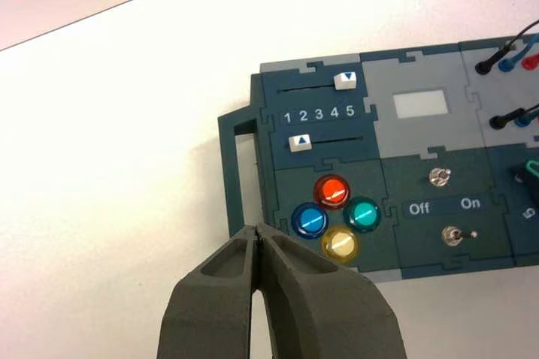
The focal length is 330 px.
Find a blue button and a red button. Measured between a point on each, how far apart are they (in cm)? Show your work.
Blue button: at (308, 220), depth ≈ 28.4 cm
Red button: at (332, 191), depth ≈ 28.8 cm
Gap in the image plane ≈ 3.3 cm
Depth gap = 28.8 - 28.4 = 0.4 cm
Distance = √(gap in the image plane² + depth gap²) = √(3.3² + 0.4²) = 3.3 cm
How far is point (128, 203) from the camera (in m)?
0.385
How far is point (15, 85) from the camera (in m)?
0.417
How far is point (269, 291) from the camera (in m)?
0.115
